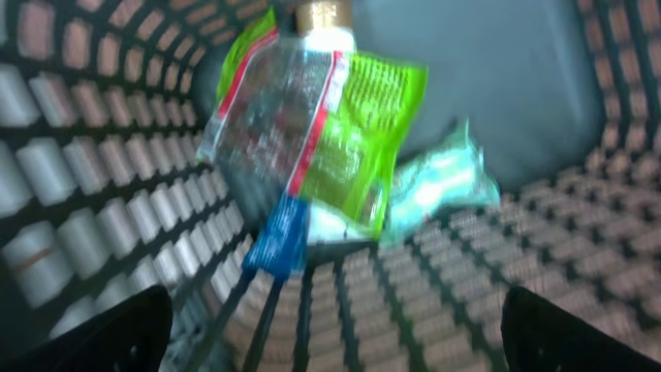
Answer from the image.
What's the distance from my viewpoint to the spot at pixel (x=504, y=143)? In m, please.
Approximately 0.332 m.

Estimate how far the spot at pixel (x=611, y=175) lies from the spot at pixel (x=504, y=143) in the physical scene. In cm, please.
Roughly 9.0 cm.

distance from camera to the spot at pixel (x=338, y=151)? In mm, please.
About 259 mm.

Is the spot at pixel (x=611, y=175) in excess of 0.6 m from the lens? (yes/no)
no

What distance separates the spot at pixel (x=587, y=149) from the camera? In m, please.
The depth is 0.329 m.

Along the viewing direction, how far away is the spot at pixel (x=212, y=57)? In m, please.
Roughly 0.303 m.

